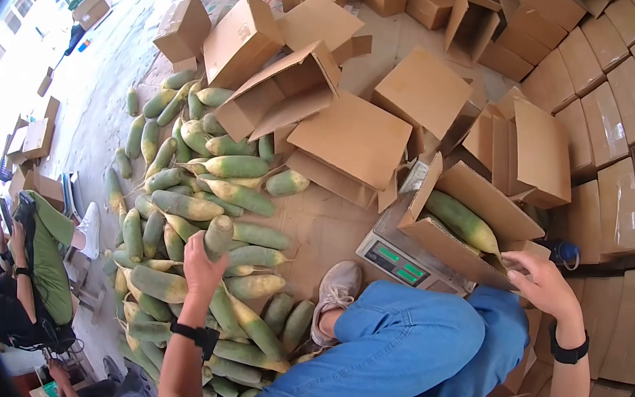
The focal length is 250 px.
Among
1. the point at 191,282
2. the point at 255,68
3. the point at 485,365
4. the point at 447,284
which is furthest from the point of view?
the point at 255,68

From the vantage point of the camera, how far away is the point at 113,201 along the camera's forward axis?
68.9cm

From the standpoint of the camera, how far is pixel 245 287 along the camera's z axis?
61.9 cm

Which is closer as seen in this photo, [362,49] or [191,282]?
[191,282]

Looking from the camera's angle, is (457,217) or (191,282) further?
(457,217)

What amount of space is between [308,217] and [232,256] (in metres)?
0.24

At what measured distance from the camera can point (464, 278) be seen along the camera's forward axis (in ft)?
1.85

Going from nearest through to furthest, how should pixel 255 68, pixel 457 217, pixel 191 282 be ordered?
pixel 191 282
pixel 457 217
pixel 255 68

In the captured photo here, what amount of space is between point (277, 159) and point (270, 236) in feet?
0.75

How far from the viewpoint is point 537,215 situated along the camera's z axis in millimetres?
650

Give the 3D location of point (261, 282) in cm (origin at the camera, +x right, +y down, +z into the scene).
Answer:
(-14.8, 21.8, 61.6)

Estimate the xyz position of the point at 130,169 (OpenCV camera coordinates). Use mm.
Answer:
(-722, -100, 756)

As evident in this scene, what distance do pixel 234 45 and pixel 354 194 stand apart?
0.58m

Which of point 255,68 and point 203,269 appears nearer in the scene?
point 203,269

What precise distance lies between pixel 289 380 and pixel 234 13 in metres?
0.99

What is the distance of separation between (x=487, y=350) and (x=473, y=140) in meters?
0.57

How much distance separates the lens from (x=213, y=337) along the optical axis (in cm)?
39.8

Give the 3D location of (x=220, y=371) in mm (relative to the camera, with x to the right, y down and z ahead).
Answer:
(-298, 507, 565)

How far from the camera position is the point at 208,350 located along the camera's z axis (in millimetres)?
380

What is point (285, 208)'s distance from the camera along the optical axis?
28.74 inches

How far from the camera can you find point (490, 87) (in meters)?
0.82

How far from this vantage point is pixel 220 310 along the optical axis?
1.833 ft

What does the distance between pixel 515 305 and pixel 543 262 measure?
9.2 cm
